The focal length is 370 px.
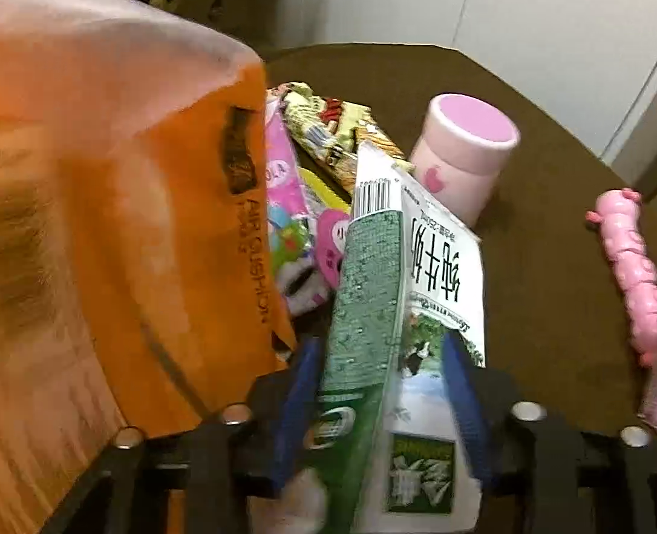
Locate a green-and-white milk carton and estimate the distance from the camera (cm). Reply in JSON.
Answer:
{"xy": [412, 329], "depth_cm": 12.6}

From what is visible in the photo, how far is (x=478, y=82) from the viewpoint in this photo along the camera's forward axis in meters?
0.355

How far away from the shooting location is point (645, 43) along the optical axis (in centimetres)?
29.3

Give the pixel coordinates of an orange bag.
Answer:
[80, 232]

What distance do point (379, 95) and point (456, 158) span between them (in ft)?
0.512

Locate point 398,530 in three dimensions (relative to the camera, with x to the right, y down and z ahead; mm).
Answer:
(17, 77, 86)

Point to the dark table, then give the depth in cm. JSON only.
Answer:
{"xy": [552, 292], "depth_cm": 19.1}

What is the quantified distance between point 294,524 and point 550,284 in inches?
7.51

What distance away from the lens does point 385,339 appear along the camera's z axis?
112 millimetres

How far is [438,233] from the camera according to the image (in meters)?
0.157

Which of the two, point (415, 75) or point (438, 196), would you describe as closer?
point (438, 196)

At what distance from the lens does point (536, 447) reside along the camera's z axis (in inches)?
2.42

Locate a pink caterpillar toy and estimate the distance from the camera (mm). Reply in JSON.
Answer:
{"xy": [627, 268], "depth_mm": 191}

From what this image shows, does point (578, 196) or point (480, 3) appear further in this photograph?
point (480, 3)

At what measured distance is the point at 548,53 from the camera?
1.486 ft

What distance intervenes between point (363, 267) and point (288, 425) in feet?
0.211

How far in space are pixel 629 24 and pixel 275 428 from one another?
0.605m

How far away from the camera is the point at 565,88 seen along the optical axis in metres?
0.456

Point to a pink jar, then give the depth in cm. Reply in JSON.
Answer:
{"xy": [464, 153], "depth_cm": 16.6}

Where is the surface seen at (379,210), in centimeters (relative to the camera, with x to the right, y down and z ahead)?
(1.9, -2.2, 14.1)

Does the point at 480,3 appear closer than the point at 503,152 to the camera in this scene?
No

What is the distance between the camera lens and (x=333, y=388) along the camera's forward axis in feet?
0.349
